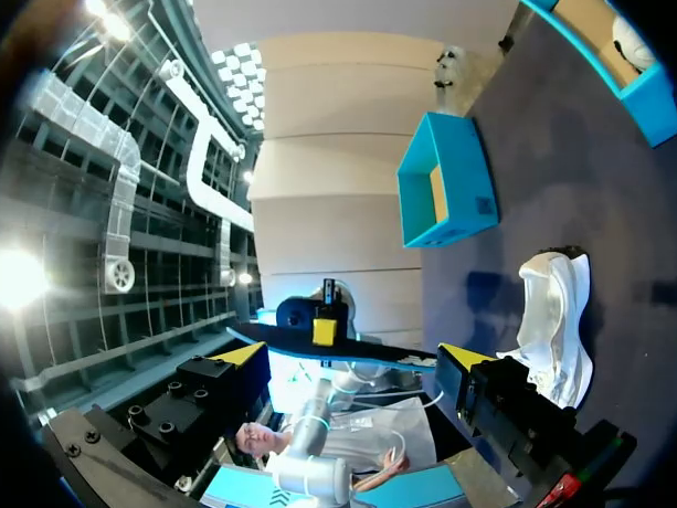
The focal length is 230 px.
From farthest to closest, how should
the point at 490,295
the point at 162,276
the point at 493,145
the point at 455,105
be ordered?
the point at 162,276 → the point at 455,105 → the point at 490,295 → the point at 493,145

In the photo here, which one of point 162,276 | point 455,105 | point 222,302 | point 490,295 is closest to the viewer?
point 490,295

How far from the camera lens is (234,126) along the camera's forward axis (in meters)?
5.536

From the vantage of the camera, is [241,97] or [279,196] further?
[241,97]

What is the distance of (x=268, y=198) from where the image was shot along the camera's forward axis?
1.774 m

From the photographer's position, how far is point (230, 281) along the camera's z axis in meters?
6.605

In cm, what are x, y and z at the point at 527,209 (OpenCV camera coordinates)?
(36.5, -9.3, 33.8)

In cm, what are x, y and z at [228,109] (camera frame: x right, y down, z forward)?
(-303.2, -389.0, 488.7)

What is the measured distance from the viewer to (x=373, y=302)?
203.2 centimetres

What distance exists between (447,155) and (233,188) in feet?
23.805

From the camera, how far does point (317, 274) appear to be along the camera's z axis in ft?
6.805

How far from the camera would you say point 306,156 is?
195.1 centimetres

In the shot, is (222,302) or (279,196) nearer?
(279,196)

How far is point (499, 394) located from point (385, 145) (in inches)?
90.54

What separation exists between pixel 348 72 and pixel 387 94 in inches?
17.75

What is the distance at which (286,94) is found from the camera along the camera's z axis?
6.129 ft

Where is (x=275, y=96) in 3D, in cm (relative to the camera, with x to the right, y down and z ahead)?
(-64.8, -156.2, 186.9)

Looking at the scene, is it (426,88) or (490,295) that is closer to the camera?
(490,295)

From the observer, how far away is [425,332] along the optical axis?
0.960m

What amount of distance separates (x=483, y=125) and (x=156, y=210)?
18.585 feet

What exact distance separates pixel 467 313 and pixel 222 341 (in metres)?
7.162

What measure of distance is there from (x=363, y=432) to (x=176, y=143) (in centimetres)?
632.0

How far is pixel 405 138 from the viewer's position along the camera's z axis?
6.853 ft
